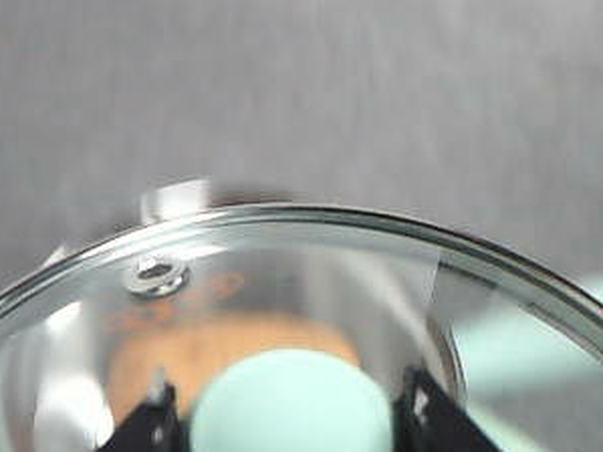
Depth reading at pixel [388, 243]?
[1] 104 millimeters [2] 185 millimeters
[2]

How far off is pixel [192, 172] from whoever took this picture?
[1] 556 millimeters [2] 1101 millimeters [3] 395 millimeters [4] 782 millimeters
[1]

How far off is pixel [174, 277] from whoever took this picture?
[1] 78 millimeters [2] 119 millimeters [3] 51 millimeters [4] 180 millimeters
[4]

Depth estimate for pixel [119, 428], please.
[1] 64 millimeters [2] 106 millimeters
[2]

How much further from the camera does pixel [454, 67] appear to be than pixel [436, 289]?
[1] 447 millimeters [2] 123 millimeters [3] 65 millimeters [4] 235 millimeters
[1]

